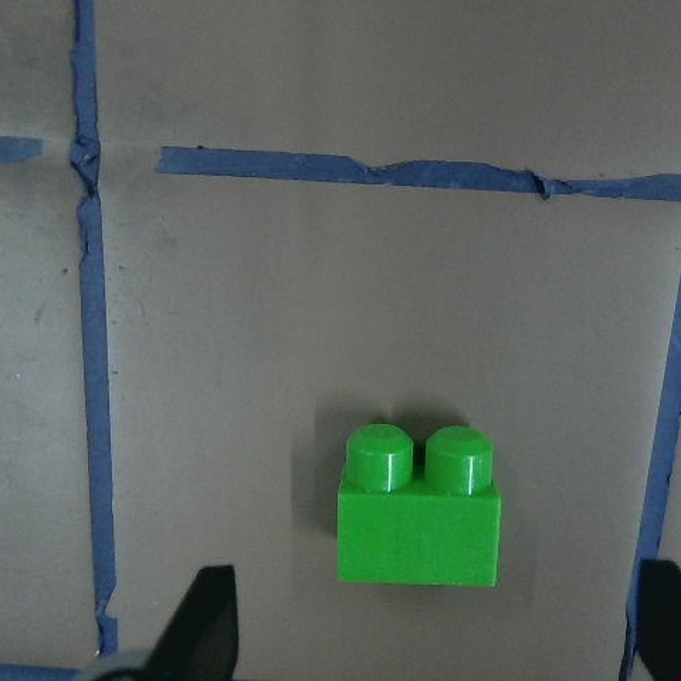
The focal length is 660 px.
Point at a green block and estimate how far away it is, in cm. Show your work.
Position in the image: (414, 525)
Opposite edges: (338, 502), (499, 507)
Size in pixels = √((499 - 338)² + (507 - 502)²) = 161 px
Real size ≈ 6.1 cm
Distance from the camera = focal length × real size / size in pixels = 660 × 6.1 / 161 = 25.0 cm
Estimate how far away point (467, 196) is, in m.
0.256
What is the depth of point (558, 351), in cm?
27.0
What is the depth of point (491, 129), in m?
0.250
